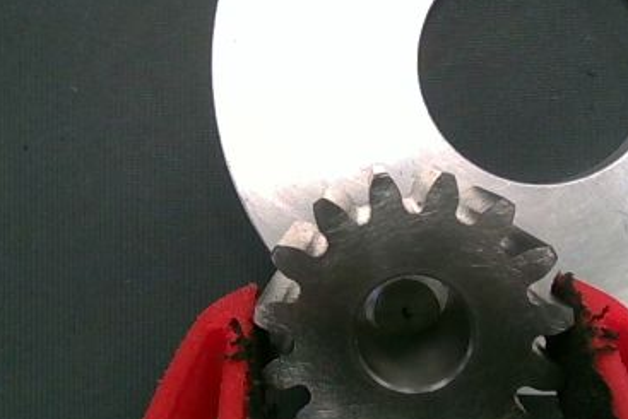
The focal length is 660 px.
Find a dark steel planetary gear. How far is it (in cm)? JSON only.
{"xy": [408, 310], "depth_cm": 9.1}
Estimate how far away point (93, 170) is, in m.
0.14
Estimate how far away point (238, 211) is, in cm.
13.9
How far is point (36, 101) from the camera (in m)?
0.14
